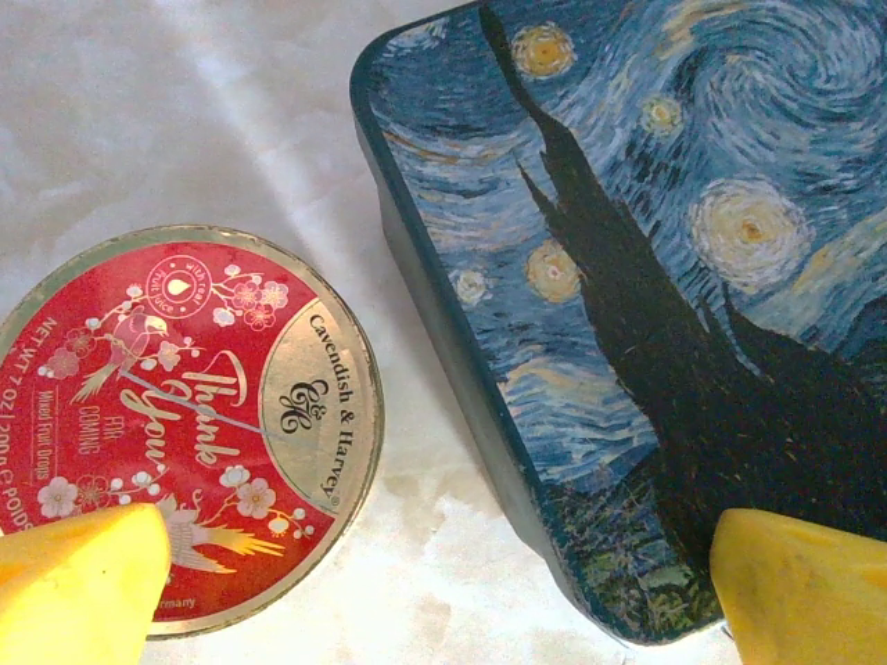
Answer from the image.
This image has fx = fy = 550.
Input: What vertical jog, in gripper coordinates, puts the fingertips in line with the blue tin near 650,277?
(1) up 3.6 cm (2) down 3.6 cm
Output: (1)
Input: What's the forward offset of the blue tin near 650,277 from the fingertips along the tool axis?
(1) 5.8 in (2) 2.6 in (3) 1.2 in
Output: (3)
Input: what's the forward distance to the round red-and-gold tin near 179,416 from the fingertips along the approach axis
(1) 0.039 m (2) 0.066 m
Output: (1)
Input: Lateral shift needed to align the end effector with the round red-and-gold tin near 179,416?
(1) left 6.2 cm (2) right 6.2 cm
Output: (1)
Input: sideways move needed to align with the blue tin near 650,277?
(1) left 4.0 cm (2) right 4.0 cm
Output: (2)
